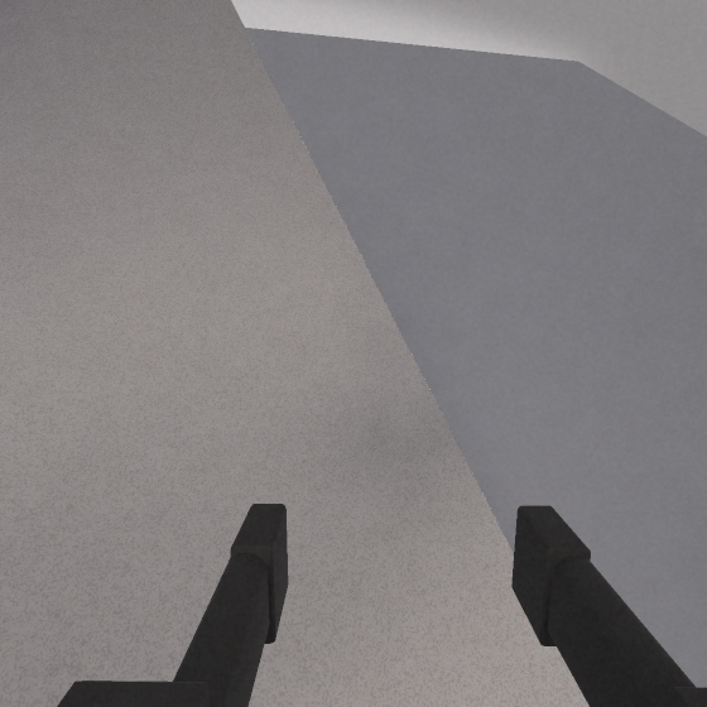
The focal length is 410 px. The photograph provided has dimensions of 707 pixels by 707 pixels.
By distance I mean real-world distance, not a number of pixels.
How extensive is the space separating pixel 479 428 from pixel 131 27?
140.0 centimetres

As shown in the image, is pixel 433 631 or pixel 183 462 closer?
pixel 433 631

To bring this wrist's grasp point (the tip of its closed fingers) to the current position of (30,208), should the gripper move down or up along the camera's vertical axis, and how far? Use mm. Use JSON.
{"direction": "up", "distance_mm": 229}

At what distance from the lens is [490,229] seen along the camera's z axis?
207.9 centimetres

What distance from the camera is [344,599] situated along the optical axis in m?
0.287

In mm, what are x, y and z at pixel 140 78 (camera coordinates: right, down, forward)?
(-403, -521, 768)

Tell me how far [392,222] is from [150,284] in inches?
65.95

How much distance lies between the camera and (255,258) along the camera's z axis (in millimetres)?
500

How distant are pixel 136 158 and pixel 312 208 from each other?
0.888ft

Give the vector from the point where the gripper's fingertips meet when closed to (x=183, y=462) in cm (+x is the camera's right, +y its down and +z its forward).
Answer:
(-15.1, 3.5, 21.6)

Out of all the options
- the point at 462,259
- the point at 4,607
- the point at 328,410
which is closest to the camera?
the point at 4,607

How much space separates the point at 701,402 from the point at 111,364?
1.944 m

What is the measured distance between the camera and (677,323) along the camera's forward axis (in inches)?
71.93

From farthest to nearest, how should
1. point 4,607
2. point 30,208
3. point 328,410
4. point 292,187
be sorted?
point 292,187 → point 30,208 → point 328,410 → point 4,607

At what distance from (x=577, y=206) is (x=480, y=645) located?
105.24 inches

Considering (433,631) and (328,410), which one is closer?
(433,631)

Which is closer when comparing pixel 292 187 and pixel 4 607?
pixel 4 607

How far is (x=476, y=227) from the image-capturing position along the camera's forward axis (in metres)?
2.065

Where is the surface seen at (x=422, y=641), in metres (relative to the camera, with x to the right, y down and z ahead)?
(0.047, 0.198, 0.279)

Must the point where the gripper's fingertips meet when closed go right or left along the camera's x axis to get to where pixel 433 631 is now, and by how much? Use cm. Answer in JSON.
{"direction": "right", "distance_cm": 4.3}

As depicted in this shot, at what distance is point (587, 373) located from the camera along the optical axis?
154.0 cm

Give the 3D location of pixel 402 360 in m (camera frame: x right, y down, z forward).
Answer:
(0.052, 0.007, 0.434)

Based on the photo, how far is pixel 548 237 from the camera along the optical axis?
2116 mm

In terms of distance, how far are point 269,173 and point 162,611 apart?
22.73 inches

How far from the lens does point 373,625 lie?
28.0 centimetres

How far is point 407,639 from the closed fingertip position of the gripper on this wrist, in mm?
219

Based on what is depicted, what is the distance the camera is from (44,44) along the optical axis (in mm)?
795
